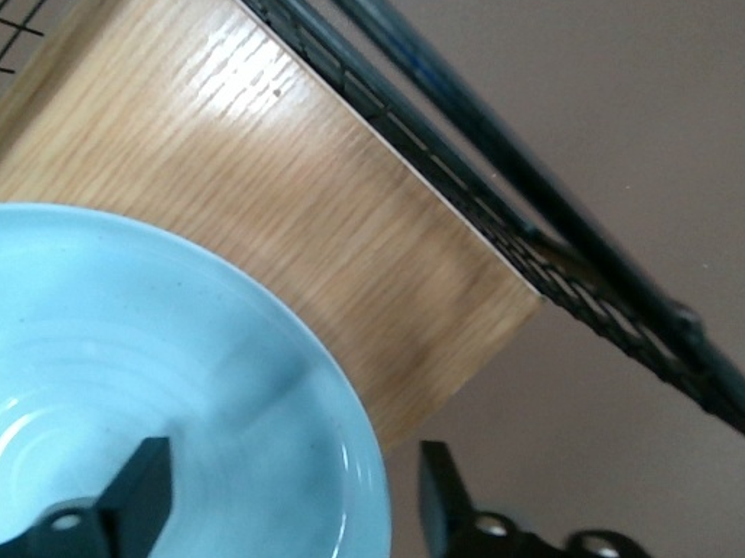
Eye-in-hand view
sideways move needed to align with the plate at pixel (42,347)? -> 71 millimeters to the left or so.
